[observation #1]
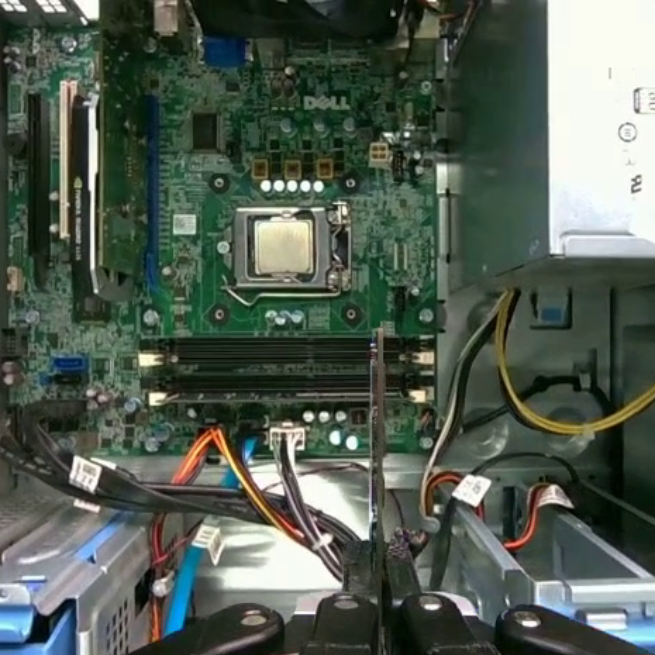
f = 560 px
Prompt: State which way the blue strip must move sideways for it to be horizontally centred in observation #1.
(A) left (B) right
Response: (B)

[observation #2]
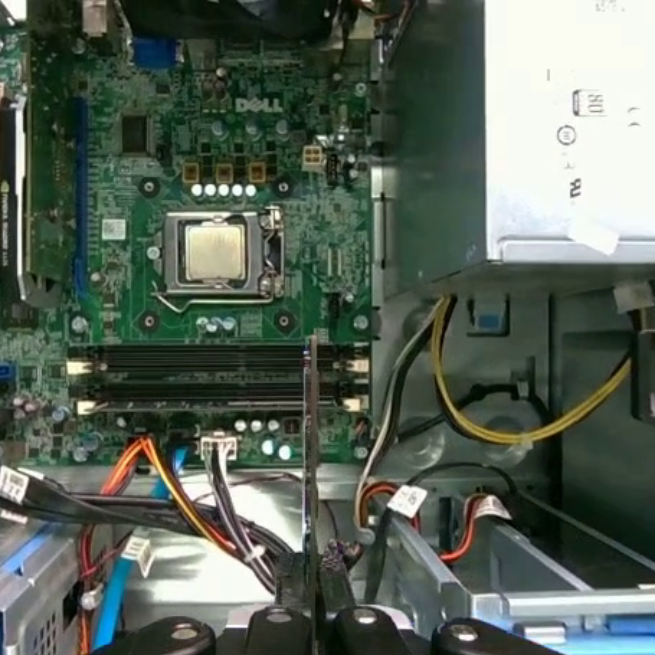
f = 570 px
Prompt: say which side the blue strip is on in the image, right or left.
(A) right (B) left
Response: (B)

